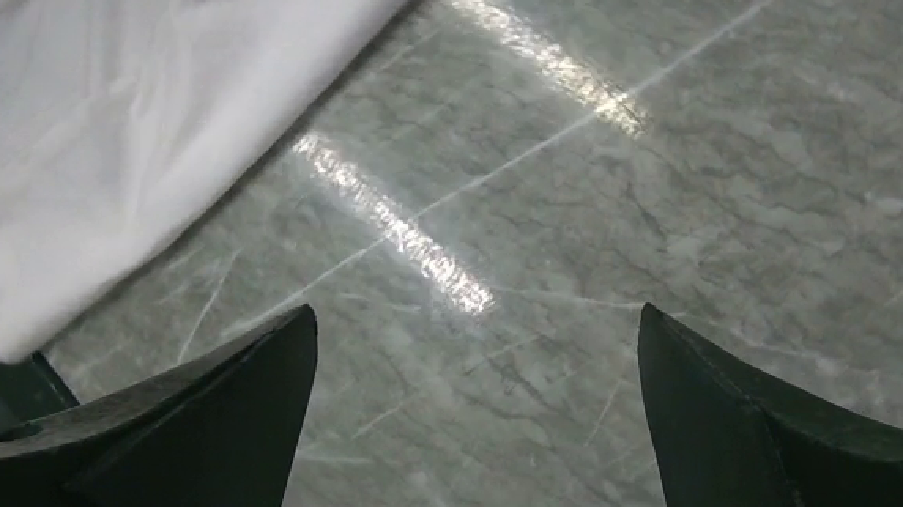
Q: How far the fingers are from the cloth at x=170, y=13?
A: Measured at the fingertips, my distance to the cloth at x=170, y=13 is 29.3 cm.
